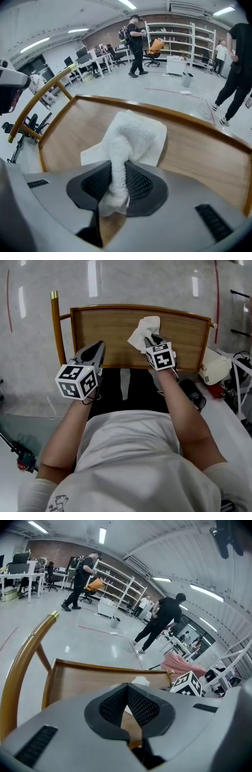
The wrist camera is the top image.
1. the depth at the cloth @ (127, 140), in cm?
approximately 9.9 cm
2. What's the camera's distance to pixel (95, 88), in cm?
approximately 196.6 cm
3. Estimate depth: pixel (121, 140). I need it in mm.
approximately 97 mm
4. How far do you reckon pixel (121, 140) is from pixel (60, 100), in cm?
approximately 353.4 cm
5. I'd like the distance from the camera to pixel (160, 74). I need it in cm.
approximately 172.9 cm
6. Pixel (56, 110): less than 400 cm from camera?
yes
